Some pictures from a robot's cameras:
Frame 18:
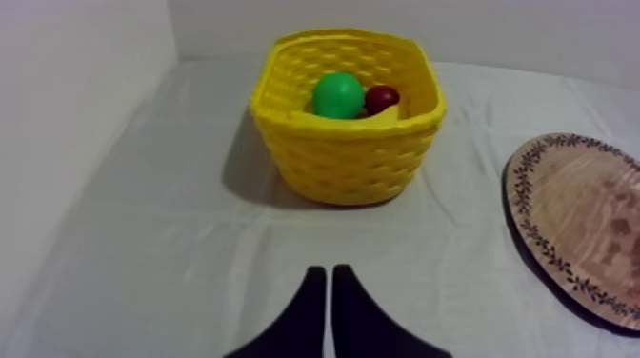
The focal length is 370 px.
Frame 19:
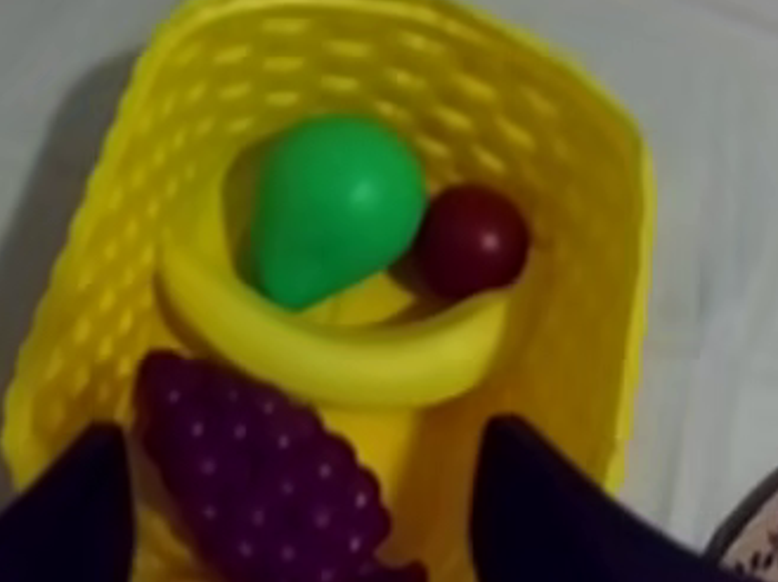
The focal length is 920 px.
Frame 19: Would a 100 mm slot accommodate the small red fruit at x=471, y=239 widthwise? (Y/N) Y
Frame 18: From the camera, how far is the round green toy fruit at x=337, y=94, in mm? The round green toy fruit at x=337, y=94 lies at roughly 452 mm from the camera.
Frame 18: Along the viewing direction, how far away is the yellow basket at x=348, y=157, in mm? As far as I can tell, the yellow basket at x=348, y=157 is 324 mm from the camera.
